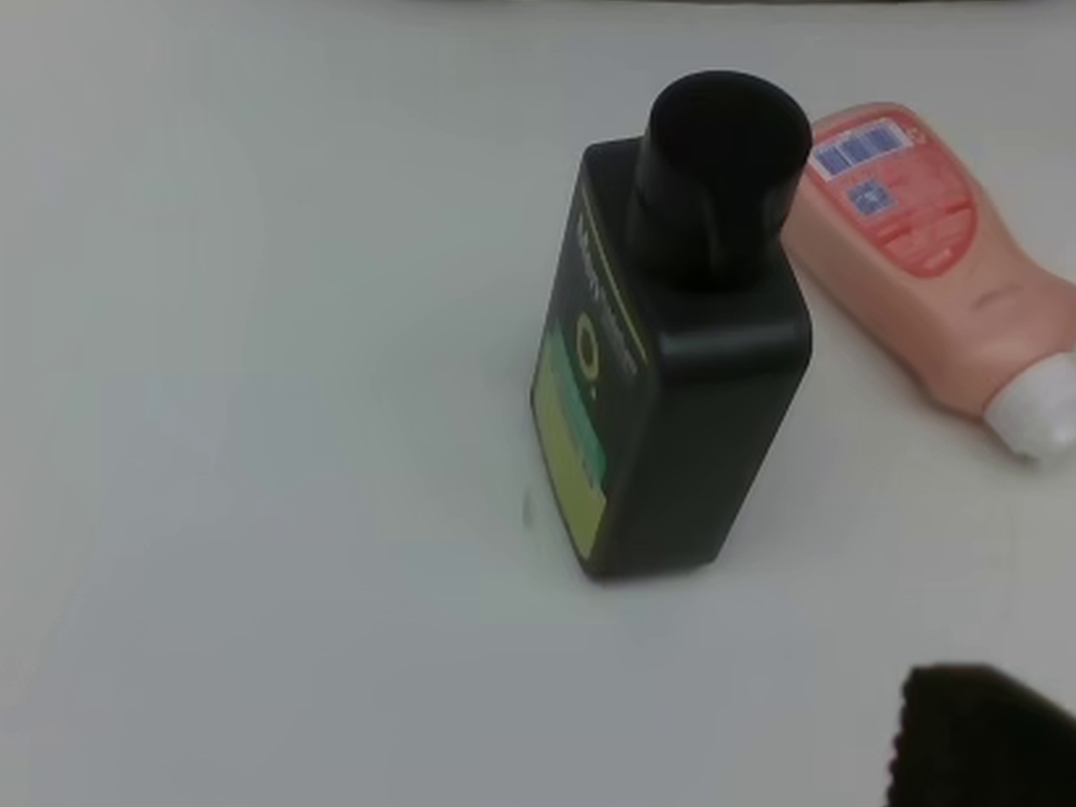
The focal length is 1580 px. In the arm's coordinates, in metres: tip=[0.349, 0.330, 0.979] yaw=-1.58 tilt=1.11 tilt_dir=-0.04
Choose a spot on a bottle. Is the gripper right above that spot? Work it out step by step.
Bottle: at (675, 359)
Going straight down, the gripper lands: below the image
Error right in the image ≈ 0.080 m
Error up in the image ≈ 0.152 m
Image right, in the arm's axes = (cos(yaw), sin(yaw)) = (cos(-1.58), sin(-1.58)) = (-0.009, -1.000)
Image up, in the arm's axes = (-sin(yaw), cos(yaw)) = (1.000, -0.009)
Move = error right · image right + error up · image up = 0.080 · (-0.009, -1.000) + 0.152 · (1.000, -0.009) = (0.151, -0.081) m
New position = tip + move = (0.349, 0.330) + (0.151, -0.081) = (0.500, 0.249) m
Distance to move = √(0.151² + (-0.081)²) = 0.171 m
Lined up (within 0.02 m)? 0.171 ≥ 0.02, so no
